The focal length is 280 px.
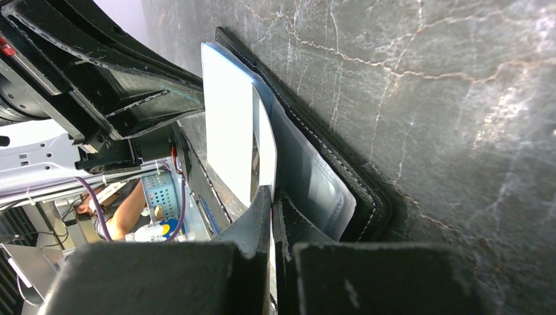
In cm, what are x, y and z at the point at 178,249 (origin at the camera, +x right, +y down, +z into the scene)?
(-1.2, 1.1, 3.4)

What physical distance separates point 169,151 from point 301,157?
16.94 inches

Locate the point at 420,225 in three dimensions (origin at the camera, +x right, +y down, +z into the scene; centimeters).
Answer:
(4.0, 1.9, 7.8)

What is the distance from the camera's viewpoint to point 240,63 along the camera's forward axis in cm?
15.3

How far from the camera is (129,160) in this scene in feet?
1.511

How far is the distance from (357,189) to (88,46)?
0.183 m

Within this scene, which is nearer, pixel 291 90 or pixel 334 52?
pixel 334 52

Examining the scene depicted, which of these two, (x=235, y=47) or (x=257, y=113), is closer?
(x=257, y=113)

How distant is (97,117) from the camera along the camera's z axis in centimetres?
20.4

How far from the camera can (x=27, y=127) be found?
0.400 meters

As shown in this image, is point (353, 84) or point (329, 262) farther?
point (353, 84)

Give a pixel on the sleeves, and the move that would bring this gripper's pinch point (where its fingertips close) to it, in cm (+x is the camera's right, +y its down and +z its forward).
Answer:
(315, 177), offset (1.7, -0.9, -3.9)

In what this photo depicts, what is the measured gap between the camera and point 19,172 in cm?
39.4

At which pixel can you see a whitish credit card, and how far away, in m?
(228,111), 0.169 m

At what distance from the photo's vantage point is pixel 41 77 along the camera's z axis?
171 mm

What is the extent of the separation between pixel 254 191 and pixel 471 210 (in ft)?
0.403

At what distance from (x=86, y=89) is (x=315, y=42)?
6.55 inches

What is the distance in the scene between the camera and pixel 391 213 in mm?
87

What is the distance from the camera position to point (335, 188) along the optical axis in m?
0.100
